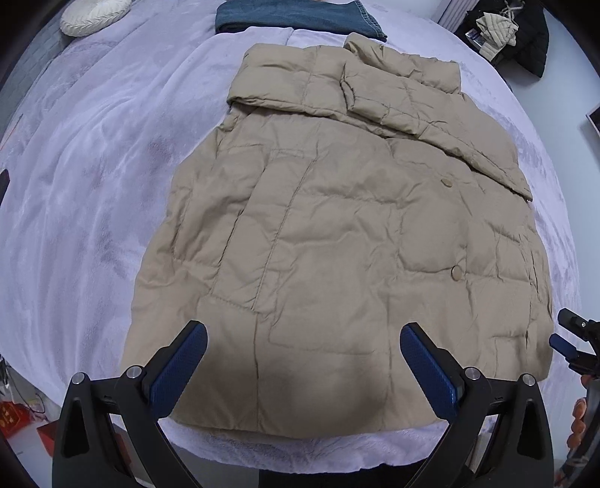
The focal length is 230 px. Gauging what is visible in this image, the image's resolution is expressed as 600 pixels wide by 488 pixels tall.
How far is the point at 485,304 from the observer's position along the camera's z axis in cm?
18.7

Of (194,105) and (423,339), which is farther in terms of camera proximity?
(194,105)

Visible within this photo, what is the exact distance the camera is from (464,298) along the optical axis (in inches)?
7.40

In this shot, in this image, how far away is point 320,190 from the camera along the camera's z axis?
0.666 ft

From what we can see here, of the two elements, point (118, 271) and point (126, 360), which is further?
point (118, 271)

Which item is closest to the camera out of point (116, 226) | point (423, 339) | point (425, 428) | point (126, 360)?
point (423, 339)

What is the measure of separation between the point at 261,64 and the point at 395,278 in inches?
12.56

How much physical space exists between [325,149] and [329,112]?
6.2cm

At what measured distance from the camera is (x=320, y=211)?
0.652 ft

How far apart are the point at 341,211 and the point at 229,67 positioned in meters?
0.32

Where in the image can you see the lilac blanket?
(82, 210)

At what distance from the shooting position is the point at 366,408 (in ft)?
0.49

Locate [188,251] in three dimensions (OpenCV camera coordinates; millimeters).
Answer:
(-95, -5, 183)

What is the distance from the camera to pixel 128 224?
0.20 m

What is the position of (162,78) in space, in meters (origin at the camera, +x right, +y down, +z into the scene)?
(-0.227, -0.297, 0.250)

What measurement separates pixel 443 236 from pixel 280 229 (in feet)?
0.52

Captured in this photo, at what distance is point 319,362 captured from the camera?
0.17m

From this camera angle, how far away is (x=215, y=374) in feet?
0.50
